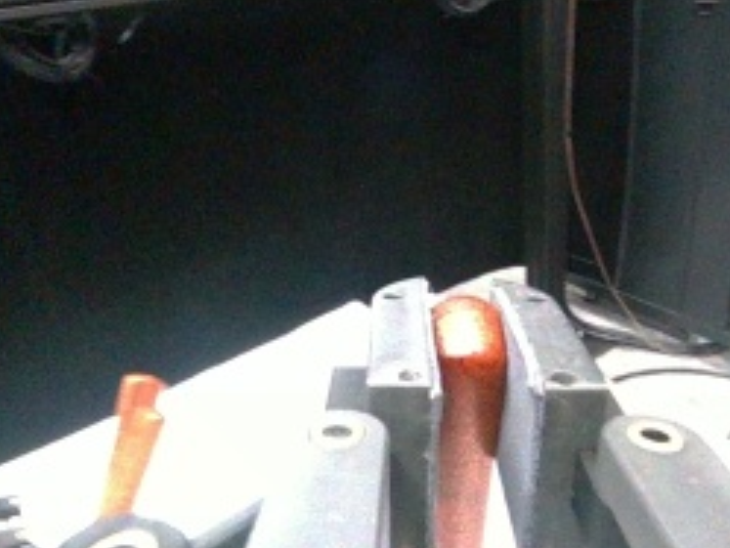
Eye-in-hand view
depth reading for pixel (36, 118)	95 cm.
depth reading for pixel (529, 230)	161 cm.
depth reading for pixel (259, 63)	111 cm.
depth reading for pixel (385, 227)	139 cm.
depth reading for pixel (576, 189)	157 cm.
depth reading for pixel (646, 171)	145 cm.
